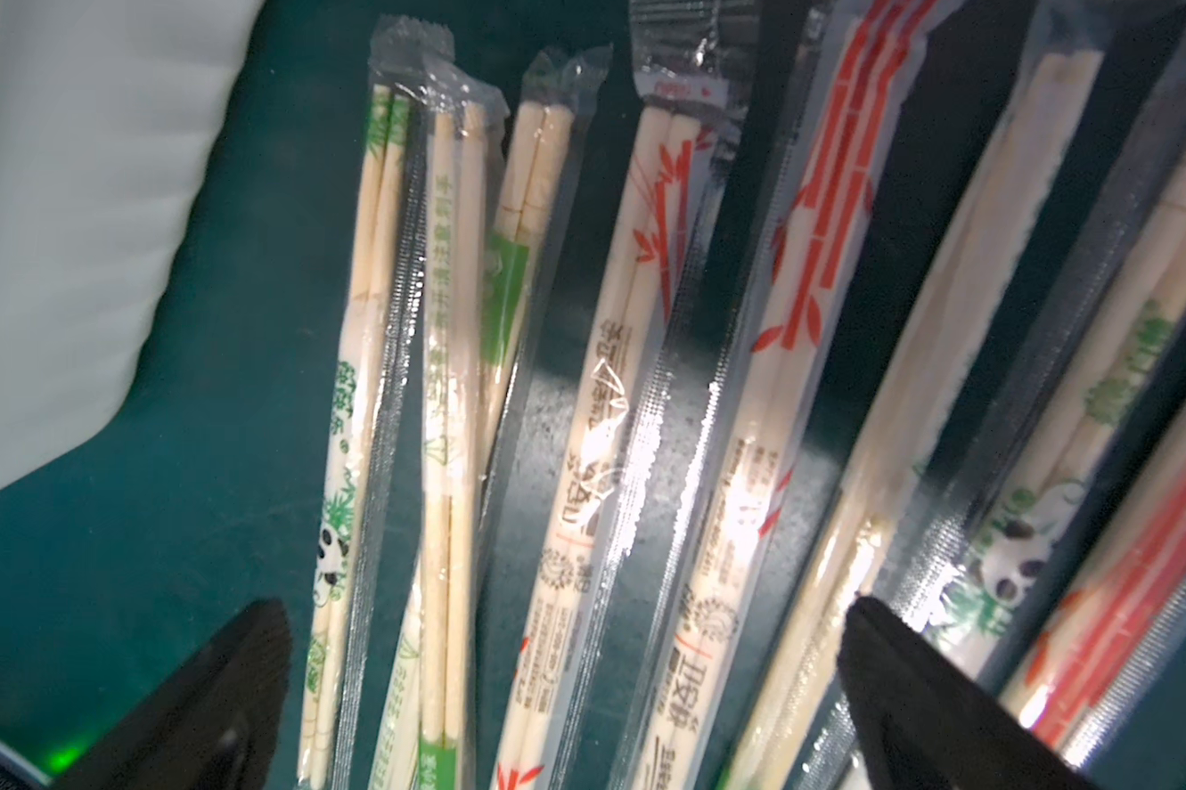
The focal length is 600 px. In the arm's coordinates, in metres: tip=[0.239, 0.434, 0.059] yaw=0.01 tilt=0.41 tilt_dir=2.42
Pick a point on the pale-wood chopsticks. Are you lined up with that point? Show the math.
Pale-wood chopsticks: at (609, 393)
Where the gripper would land: (613, 512)
Gap right in the image ~ -0.002 m
Gap up in the image ~ 0.026 m
Image right, in the arm's axes = (cos(yaw), sin(yaw)) = (cos(0.01), sin(0.01)) = (1.000, 0.010)
Image up, in the arm's axes = (-sin(yaw), cos(yaw)) = (-0.010, 1.000)
Move = gap right * image right + gap up * image up = -0.002 * (1.000, 0.010) + 0.026 * (-0.010, 1.000) = (-0.002, 0.026) m
New position = tip + move = (0.239, 0.434) + (-0.002, 0.026) = (0.237, 0.460) m
Distance to move = sqrt((-0.002)**2 + 0.026**2) = 0.026 m
Lined up (within 0.02 m)? 0.026 >= 0.02, so no
